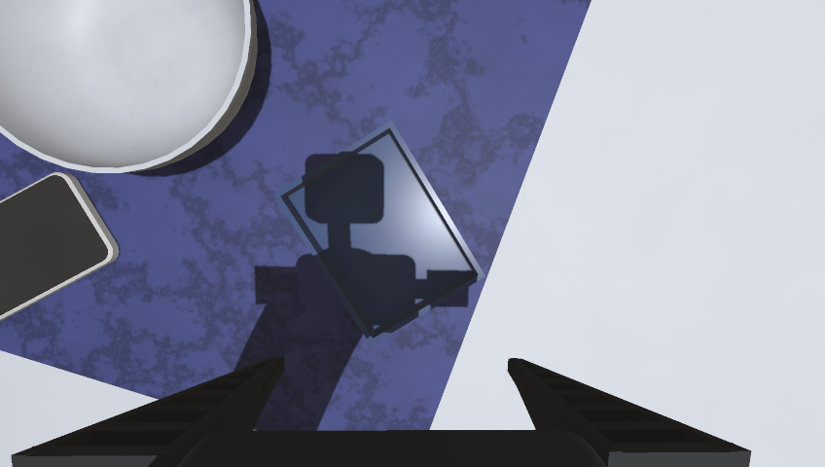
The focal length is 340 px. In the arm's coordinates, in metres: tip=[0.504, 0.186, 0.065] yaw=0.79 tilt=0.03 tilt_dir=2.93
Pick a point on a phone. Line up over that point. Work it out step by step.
Phone: at (49, 241)
Where the gripper would land: (401, 283)
Error right in the picture ≈ -0.242 m
Error up in the picture ≈ 0.026 m
Picture right, in the arm's axes = (cos(yaw), sin(yaw)) = (cos(0.79), sin(0.79)) = (0.704, 0.710)
Picture up, in the arm's axes = (-sin(yaw), cos(yaw)) = (-0.710, 0.704)
Move = error right × picture right + error up × picture up = -0.242 × (0.704, 0.710) + 0.026 × (-0.710, 0.704) = (-0.189, -0.154) m
Target = tip + move = (0.504, 0.186) + (-0.189, -0.154) = (0.315, 0.032) m
Length of the move = √((-0.189)² + (-0.154)²) = 0.244 m
Lined up already (within 0.02 m)? 0.244 ≥ 0.02, so no
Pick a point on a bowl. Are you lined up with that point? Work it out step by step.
Bowl: at (123, 78)
Where the gripper would land: (401, 283)
Error right in the picture ≈ -0.190 m
Error up in the picture ≈ 0.137 m
Picture right, in the arm's axes = (cos(yaw), sin(yaw)) = (cos(0.79), sin(0.79)) = (0.704, 0.710)
Picture up, in the arm's axes = (-sin(yaw), cos(yaw)) = (-0.710, 0.704)
Move = error right × picture right + error up × picture up = -0.190 × (0.704, 0.710) + 0.137 × (-0.710, 0.704) = (-0.231, -0.038) m
Target = tip + move = (0.504, 0.186) + (-0.231, -0.038) = (0.273, 0.148) m
Length of the move = √((-0.231)² + (-0.038)²) = 0.234 m
Lined up (within 0.02 m)? 0.234 ≥ 0.02, so no
